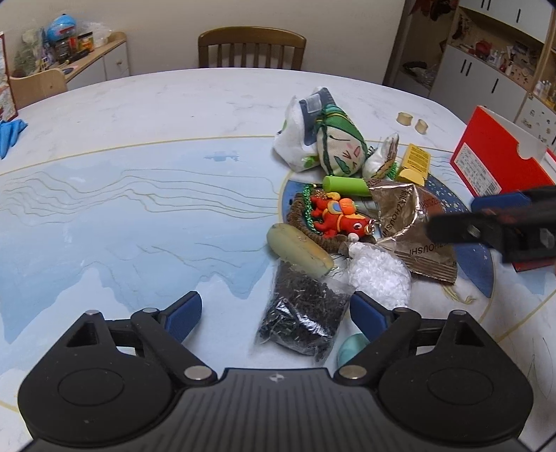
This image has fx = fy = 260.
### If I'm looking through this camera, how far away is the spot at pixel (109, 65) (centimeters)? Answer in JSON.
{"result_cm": 67}

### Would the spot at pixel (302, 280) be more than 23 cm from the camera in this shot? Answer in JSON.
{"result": false}

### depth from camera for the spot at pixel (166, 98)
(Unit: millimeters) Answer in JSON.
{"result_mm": 367}

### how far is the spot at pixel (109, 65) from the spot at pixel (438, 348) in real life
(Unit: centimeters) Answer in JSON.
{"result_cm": 108}

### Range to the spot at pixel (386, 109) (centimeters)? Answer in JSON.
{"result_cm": 44}

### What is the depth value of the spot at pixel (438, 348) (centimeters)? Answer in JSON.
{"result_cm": 6}

